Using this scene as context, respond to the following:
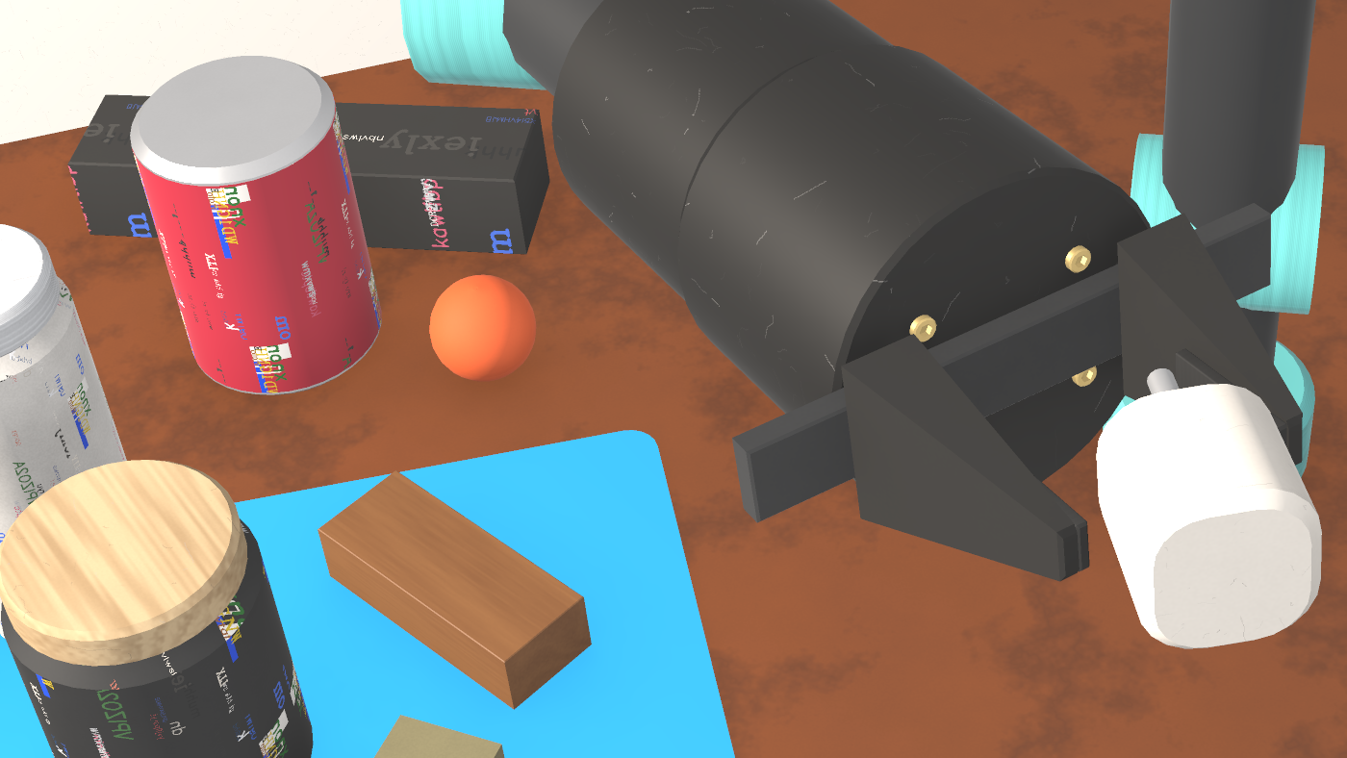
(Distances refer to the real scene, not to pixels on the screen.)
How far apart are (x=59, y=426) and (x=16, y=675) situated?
0.367 ft

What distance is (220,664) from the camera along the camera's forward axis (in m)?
0.73

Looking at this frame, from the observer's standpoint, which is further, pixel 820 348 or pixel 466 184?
pixel 466 184

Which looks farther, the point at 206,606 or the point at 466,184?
the point at 466,184

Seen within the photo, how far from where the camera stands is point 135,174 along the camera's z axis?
99.2 cm

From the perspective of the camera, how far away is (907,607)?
83.6 cm

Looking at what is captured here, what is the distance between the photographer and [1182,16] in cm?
71.8

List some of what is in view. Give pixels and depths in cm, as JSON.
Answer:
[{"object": "jar", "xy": [148, 620], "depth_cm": 71.2}, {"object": "can", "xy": [259, 223], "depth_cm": 87.8}]

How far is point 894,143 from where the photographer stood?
0.46 meters

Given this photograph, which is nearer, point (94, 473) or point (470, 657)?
point (94, 473)

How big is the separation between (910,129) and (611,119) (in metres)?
0.08

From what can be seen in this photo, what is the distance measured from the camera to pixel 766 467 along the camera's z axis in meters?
0.44

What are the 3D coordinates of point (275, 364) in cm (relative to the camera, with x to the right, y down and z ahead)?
(-14.8, -0.6, 92.3)

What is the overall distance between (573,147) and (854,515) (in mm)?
361

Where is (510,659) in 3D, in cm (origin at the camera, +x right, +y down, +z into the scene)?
(-5.3, 9.1, 80.1)

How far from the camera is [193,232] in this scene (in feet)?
2.90

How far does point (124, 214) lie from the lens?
1.01 metres

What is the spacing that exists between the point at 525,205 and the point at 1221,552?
0.61 metres
